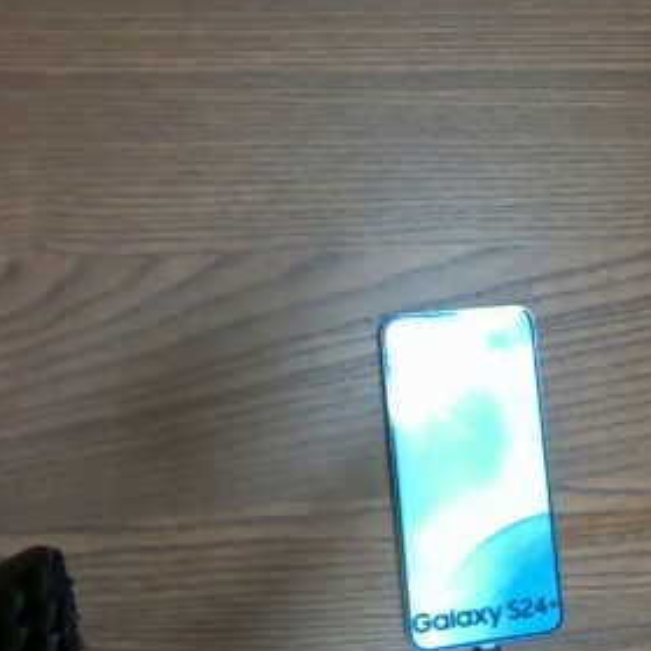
Quick question, how long is the phone seen at (477, 549) in centimetres? Digits only.
15.8

Looking at the picture, what's the actual width of the phone seen at (477, 549) in centimetres? Digits only.
7.3

